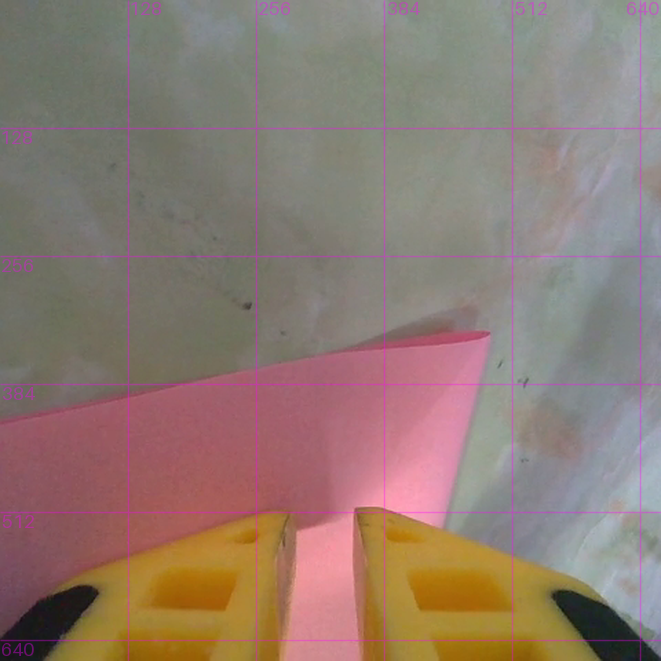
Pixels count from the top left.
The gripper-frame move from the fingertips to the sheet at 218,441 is 15 mm to the left, 21 mm up and 9 mm back.
